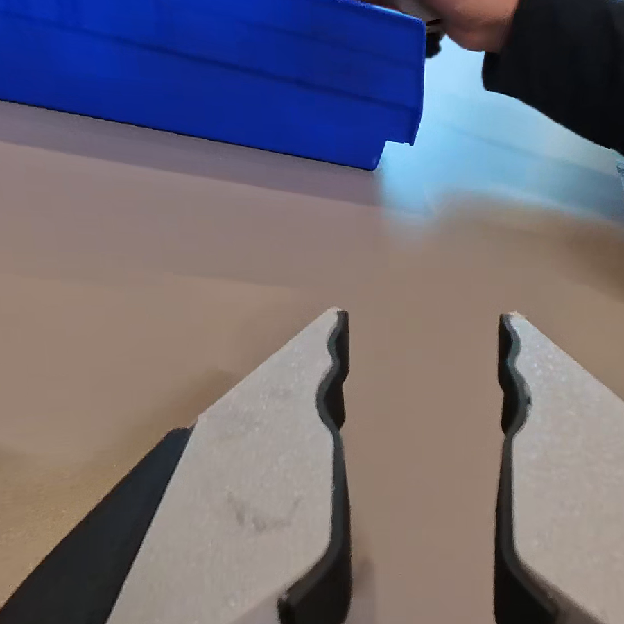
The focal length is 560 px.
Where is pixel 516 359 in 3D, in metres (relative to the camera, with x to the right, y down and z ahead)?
(0.042, 0.010, 0.104)

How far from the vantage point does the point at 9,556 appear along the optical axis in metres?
0.18

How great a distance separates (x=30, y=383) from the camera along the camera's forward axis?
0.23 meters

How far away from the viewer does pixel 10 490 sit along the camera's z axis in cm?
19.9

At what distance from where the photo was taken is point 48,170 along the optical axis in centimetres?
33.8

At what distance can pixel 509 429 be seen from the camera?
102mm

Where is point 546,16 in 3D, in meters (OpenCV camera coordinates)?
(0.162, -0.195, 0.369)

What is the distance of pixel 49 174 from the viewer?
1.097 ft

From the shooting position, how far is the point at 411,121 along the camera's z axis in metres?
0.37

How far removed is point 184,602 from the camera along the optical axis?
2.68 inches

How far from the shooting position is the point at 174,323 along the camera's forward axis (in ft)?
0.87
